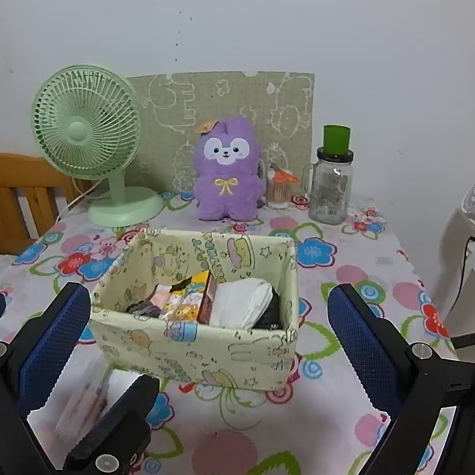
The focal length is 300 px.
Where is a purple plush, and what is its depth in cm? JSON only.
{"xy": [228, 187], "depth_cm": 57.9}
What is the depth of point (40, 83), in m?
0.680
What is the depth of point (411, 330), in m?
0.302
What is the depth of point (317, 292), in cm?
39.6
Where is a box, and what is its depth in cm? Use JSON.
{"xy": [184, 351], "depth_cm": 24.7}
